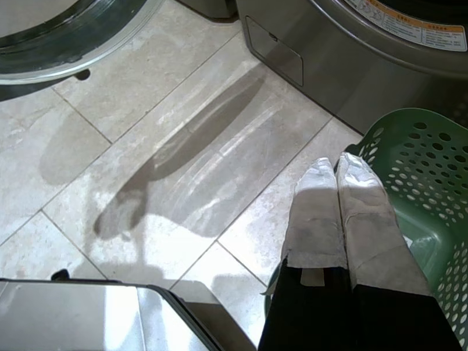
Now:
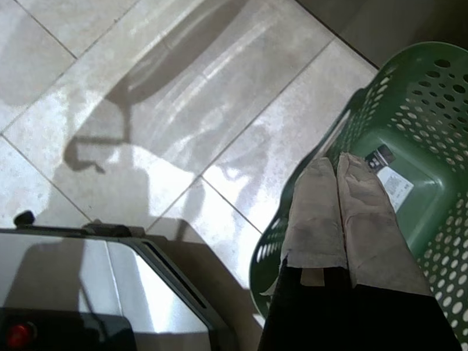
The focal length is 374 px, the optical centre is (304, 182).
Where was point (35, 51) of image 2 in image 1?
[78, 139]
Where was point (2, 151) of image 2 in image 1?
[40, 224]
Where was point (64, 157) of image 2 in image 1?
[94, 227]
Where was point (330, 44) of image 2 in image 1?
[328, 123]
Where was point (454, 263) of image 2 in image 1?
[455, 306]
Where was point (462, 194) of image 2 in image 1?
[458, 246]
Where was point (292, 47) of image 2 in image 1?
[296, 127]
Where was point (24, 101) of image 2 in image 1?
[63, 181]
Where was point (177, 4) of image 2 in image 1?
[198, 97]
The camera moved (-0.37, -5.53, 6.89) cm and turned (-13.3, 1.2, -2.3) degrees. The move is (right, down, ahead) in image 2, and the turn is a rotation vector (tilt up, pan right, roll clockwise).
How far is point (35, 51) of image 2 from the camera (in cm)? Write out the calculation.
In image 1: (78, 139)
Lens distortion: small
With the camera's turn undone = (78, 139) rotated by (13.3, -1.2, 2.3) degrees = (57, 36)
Disparity in x = 57 - 35 = 22 px
Pixels from centre = 57 - 304 = -247 px
Depth = (focal length * move right - pixels from centre * move ahead) / disparity = (374 * (-0.37) - (-247) * 6.89) / 22 = (-138.38 - (-1701.83)) / 22 = 1563.45 / 22 = 71.1 cm
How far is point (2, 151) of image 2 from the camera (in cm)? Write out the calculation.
In image 1: (40, 224)
Lens distortion: small
With the camera's turn undone = (40, 224) rotated by (13.3, -1.2, 2.3) degrees = (27, 126)
Disparity in x = 27 - 2 = 25 px
Pixels from centre = 27 - 304 = -277 px
Depth = (focal length * move right - pixels from centre * move ahead) / disparity = (374 * (-0.37) - (-277) * 6.89) / 25 = (-138.38 - (-1908.53)) / 25 = 1770.15 / 25 = 70.8 cm
